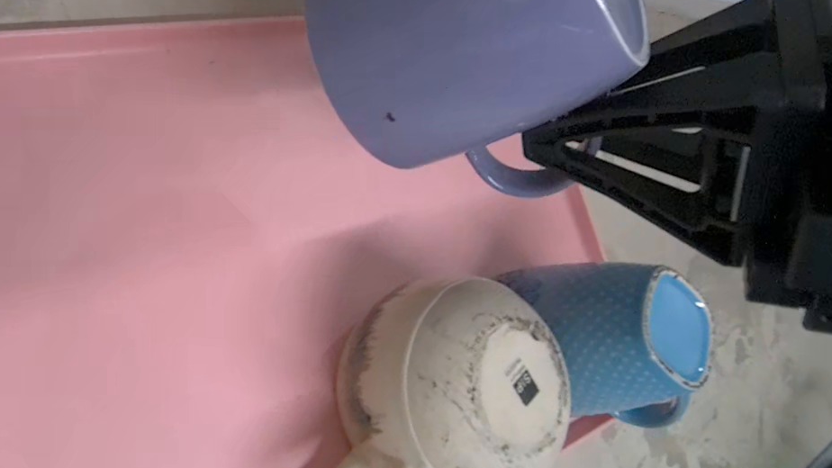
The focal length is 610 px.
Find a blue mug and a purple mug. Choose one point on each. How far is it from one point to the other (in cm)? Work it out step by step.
Blue mug: pixel (628, 318), depth ≈ 28.2 cm
Purple mug: pixel (477, 25), depth ≈ 17.4 cm
Difference across the image ≈ 13.8 cm
Depth difference = 28.2 - 17.4 = 10.8 cm
Total distance = sqrt(difference across the image^2 + depth difference^2) = sqrt(13.8^2 + 10.8^2) = 17.5 cm
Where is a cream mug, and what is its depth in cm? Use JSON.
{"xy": [453, 385], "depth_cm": 24.5}
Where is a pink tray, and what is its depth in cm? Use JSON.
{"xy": [171, 231], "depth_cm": 29.5}
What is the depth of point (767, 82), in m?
0.17
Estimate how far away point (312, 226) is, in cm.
33.1
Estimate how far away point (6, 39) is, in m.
0.28
